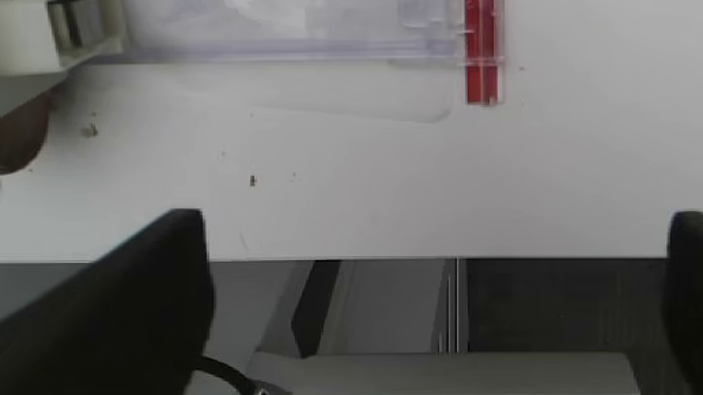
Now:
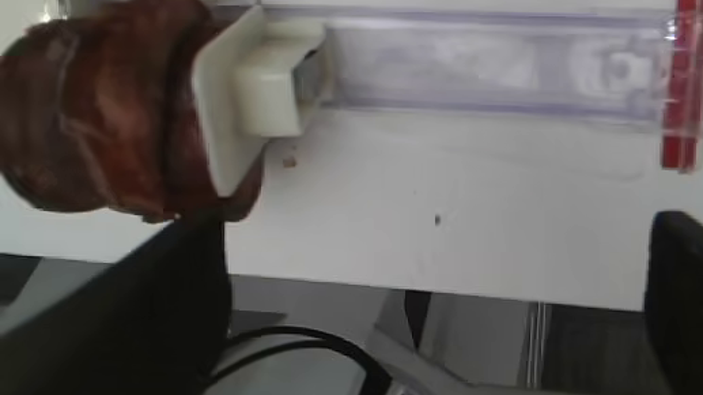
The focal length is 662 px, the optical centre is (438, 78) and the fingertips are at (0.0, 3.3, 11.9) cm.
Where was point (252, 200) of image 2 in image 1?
[25, 156]
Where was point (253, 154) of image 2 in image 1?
[22, 100]
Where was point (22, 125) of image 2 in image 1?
out of view
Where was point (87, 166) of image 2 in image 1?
out of view
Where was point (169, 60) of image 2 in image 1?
out of view
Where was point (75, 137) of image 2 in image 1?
out of view
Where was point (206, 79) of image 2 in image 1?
out of view
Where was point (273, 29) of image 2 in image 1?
out of view
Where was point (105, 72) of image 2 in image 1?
out of view
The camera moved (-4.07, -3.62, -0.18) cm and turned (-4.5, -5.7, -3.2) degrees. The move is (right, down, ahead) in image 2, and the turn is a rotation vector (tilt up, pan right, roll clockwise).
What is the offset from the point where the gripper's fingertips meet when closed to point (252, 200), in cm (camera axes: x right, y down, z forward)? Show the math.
Same point in image 1: (25, 156)
Lens distortion: small
Corrected for the turn = (25, 156) rotated by (4.5, 5.7, 3.2) degrees = (111, 81)
Shift in x = 111 - 252 = -141 px
Pixels from centre = 111 - 438 = -327 px
Depth = (focal length * move right - pixels from centre * move ahead) / shift = (662 * (-4.07) - (-327) * (-0.18)) / (-141) = (-2694.34 - 58.86) / (-141) = -2753.2 / (-141) = 19.5 cm
Right of the camera = (x - centre x) * depth / focal length = (252 - 438) * 19.5 / 662 = -5.5 cm
Down from the camera = (y - centre y) * depth / focal length = (200 - 78) * 19.5 / 662 = 3.6 cm
Offset = (right, down, depth) - fingertips = (-5.5, 3.6, 19.5) - (0.0, 3.3, 11.9) = (-5.5, 0.3, 7.6) cm
If I closed now, would that point be between the fingertips? no
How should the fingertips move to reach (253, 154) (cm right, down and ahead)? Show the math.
Same point in image 1: (22, 100)
Lens distortion: small
Corrected for the turn = (22, 100) rotated by (4.5, 5.7, 3.2) degrees = (109, 28)
Shift in x = 109 - 253 = -144 px
Pixels from centre = 109 - 438 = -329 px
Depth = (focal length * move right - pixels from centre * move ahead) / shift = (662 * (-4.07) - (-329) * (-0.18)) / (-144) = (-2694.34 - 59.22) / (-144) = -2753.56 / (-144) = 19.1 cm
Right of the camera = (x - centre x) * depth / focal length = (253 - 438) * 19.1 / 662 = -5.3 cm
Down from the camera = (y - centre y) * depth / focal length = (154 - 78) * 19.1 / 662 = 2.2 cm
Offset = (right, down, depth) - fingertips = (-5.3, 2.2, 19.1) - (0.0, 3.3, 11.9) = (-5.3, -1.1, 7.2) cm
If I closed now, would that point be between the fingertips? no
